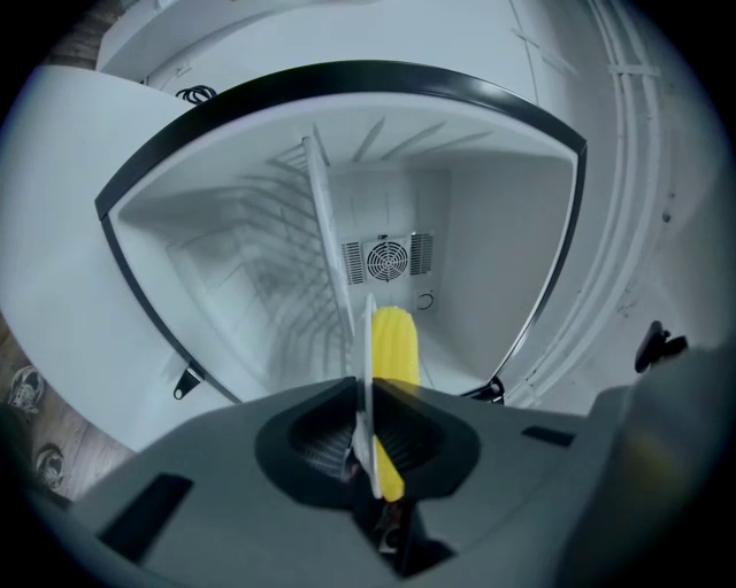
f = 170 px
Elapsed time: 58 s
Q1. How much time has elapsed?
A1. 58 seconds

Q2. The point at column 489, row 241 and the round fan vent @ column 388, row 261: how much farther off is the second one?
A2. around 4.2 inches

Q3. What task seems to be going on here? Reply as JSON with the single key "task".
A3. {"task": "moving a yellow object into or out of an open white compartment"}

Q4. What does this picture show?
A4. A wrist or gripper camera looks into an open white compartment with a dark rim, with a ridged yellow object at the gripper's jaws.

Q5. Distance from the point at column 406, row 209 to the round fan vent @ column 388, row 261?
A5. around 4.0 inches

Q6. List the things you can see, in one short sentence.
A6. There is a gripper, a ridged yellow object, an open white compartment with a divider and a fan vent, a black cable, white pipes and a pair of shoes.

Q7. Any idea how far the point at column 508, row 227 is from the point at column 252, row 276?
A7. around 16.1 inches

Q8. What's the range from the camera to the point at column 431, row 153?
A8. around 6.6 inches

